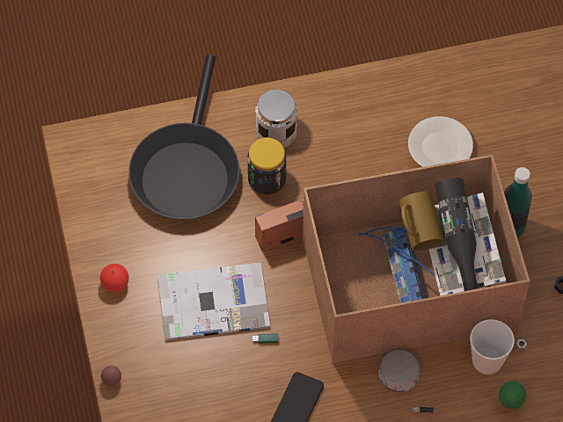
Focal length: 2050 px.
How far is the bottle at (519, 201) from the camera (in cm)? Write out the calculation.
Actual size: about 4.8 cm
Edges: (508, 203), (530, 201)
Size in the image = sqrt((530 - 508)^2 + (203 - 201)^2) = 22 px
Depth = focal length * actual size / size in the image = 2050 * 4.8 / 22 = 447.3 cm
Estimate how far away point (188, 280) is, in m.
4.33
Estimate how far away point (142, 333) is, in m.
4.28
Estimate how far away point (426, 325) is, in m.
4.18
